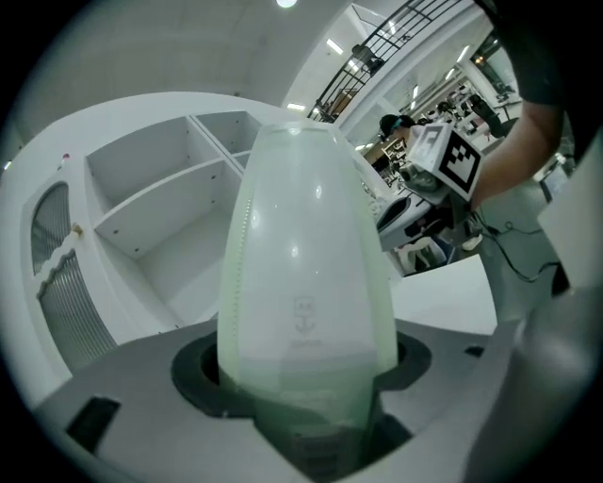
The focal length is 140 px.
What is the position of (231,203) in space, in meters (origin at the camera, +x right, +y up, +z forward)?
(-0.267, 0.135, 0.477)

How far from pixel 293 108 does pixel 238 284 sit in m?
5.496

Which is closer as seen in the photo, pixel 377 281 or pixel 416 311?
pixel 377 281

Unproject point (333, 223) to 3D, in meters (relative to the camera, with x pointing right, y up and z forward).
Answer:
(0.016, 0.010, 0.079)

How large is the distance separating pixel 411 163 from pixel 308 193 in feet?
0.635

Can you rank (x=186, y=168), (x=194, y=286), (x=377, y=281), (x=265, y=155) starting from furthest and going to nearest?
1. (x=186, y=168)
2. (x=194, y=286)
3. (x=265, y=155)
4. (x=377, y=281)

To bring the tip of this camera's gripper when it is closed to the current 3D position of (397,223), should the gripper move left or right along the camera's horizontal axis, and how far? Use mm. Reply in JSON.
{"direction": "right", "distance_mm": 114}

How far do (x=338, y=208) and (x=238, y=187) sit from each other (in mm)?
409

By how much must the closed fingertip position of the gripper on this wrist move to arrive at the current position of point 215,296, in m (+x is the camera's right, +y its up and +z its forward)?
(-0.309, -0.138, 0.306)

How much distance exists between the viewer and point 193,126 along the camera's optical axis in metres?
0.348

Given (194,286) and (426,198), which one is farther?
(194,286)

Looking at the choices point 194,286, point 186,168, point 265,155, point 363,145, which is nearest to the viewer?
point 265,155

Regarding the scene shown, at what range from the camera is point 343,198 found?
0.085 meters

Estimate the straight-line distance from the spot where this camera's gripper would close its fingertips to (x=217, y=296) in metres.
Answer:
0.455

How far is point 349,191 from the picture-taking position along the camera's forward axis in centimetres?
8.7

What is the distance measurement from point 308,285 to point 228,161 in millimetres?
456

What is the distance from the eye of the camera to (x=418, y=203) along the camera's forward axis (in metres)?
0.158

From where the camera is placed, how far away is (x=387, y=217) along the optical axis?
20.0 centimetres

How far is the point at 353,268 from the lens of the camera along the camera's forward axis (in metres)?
0.071

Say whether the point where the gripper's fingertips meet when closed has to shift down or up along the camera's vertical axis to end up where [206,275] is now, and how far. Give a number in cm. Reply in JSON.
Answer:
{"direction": "down", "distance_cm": 7.0}

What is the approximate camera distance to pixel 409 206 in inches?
6.61

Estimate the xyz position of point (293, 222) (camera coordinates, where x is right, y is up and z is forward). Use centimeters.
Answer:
(-0.6, 1.0, 7.9)

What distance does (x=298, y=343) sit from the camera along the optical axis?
0.057m

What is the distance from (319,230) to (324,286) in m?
0.030

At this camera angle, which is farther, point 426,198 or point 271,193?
point 426,198

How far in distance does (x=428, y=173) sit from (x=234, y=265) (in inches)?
9.38

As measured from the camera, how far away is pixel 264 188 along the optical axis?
0.087 meters
